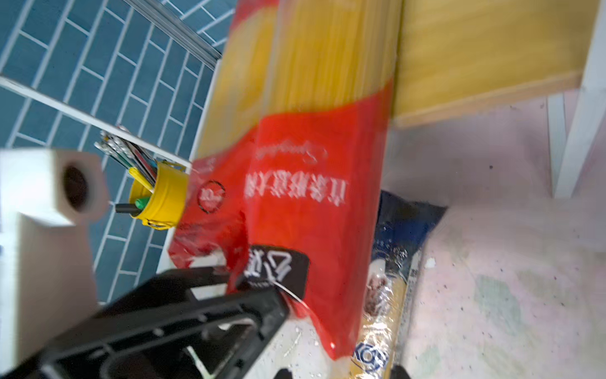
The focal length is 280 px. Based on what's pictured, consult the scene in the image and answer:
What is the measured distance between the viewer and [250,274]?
0.14 meters

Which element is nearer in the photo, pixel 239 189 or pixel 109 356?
pixel 109 356

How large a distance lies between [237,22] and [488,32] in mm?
194

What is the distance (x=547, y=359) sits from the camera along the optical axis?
7.47 inches

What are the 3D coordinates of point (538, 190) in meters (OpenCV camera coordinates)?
(0.211, 0.001, 0.232)

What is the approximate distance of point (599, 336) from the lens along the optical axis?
17.6cm

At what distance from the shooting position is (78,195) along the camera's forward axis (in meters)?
0.13

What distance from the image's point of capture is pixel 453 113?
0.488 ft

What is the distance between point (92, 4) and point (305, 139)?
0.68 meters

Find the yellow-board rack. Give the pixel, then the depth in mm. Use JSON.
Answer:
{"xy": [492, 36], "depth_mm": 143}

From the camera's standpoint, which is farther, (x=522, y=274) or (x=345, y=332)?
(x=522, y=274)

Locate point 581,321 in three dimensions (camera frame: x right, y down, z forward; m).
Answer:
(0.212, 0.093, 0.185)

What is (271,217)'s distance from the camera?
142 mm

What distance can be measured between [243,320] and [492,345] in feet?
0.73

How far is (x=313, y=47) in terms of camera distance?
17.0cm

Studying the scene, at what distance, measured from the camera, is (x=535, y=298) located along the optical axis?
0.21 m

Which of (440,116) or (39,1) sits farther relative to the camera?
(39,1)

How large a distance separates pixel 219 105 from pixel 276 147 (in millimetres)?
103
